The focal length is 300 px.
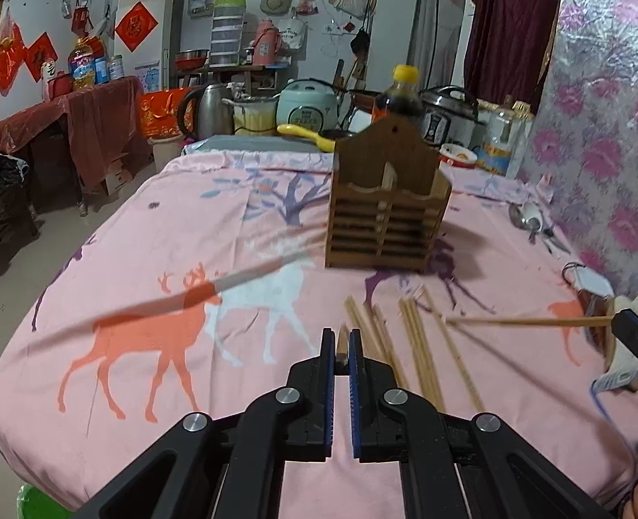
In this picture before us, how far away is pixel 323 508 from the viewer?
0.17m

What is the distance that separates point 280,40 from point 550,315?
2354mm

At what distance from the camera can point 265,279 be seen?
0.37 meters

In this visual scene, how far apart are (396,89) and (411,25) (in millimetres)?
2181

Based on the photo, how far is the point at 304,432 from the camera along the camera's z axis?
67mm

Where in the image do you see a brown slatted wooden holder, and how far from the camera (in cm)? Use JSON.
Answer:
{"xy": [387, 219], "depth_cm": 36.1}

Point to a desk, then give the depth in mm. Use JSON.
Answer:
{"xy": [157, 243], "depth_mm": 408}

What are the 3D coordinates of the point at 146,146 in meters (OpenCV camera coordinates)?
(-1.339, -0.861, 1.900)

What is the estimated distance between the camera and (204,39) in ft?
6.22

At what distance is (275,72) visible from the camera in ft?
6.15

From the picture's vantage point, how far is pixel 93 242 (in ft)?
1.30

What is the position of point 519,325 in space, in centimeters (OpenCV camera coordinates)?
(26.5, 8.9, 32.5)

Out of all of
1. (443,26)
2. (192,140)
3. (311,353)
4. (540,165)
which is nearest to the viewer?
(311,353)

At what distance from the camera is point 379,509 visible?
0.17m

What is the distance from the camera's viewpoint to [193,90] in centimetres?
87.8

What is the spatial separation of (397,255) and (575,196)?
23.16 inches

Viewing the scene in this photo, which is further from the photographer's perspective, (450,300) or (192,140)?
(192,140)

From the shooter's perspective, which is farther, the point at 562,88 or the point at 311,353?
the point at 562,88

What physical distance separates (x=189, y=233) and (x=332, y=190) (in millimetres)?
240
